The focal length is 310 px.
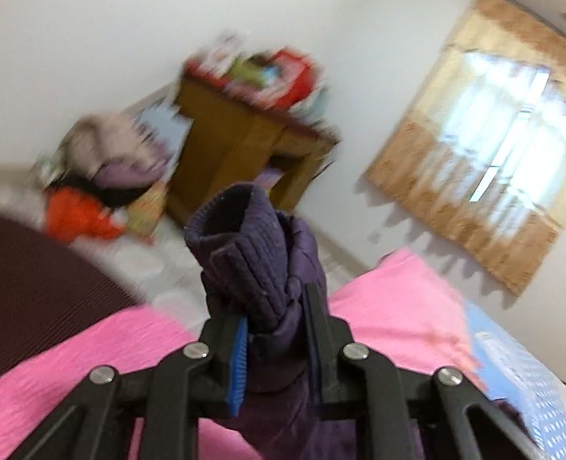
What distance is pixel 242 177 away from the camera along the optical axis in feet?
5.052

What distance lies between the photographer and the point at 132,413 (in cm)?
6.5

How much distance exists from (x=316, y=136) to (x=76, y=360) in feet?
6.114

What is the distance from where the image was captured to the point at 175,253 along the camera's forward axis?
4.543ft

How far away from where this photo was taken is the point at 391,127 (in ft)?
6.765

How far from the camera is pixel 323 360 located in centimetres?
7.8

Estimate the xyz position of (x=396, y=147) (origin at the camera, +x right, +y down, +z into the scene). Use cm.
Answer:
(79.0, -56.8, 201.1)

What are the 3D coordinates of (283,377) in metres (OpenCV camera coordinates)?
(0.000, 0.056, 0.108)

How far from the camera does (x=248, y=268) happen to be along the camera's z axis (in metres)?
0.095

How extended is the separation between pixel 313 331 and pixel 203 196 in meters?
1.429

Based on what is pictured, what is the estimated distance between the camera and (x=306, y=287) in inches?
4.60

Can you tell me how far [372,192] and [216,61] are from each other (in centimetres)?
139.8

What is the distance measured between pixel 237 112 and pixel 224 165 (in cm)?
25.2

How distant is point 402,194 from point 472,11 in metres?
1.578

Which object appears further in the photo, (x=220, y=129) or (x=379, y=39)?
(x=379, y=39)

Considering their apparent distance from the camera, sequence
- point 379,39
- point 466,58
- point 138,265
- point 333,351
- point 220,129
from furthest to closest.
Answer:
point 379,39 > point 466,58 > point 220,129 > point 138,265 > point 333,351

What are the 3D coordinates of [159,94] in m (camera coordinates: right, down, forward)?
(-0.642, -0.699, 1.420)

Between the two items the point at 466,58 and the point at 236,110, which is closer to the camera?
the point at 236,110

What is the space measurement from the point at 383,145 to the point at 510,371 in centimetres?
174.2

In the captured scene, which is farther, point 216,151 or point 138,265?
point 216,151

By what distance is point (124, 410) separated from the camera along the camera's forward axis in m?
0.063

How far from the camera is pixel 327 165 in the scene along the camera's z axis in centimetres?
231.7

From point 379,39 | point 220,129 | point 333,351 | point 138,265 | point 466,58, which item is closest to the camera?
point 333,351
